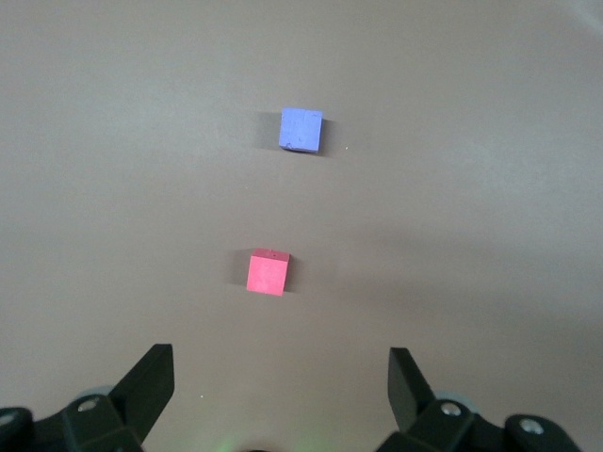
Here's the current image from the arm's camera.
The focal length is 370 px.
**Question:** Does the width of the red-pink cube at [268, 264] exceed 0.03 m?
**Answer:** Yep.

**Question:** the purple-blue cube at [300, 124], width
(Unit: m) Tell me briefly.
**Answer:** 0.06 m or so.

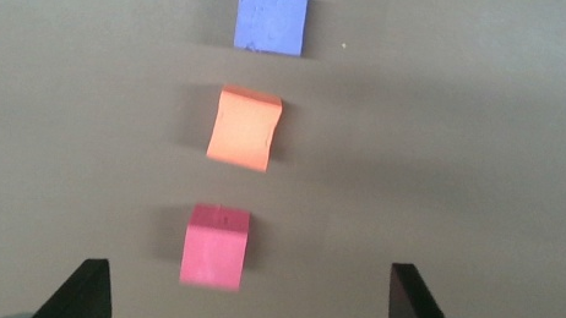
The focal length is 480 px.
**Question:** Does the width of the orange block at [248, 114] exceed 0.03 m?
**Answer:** Yep.

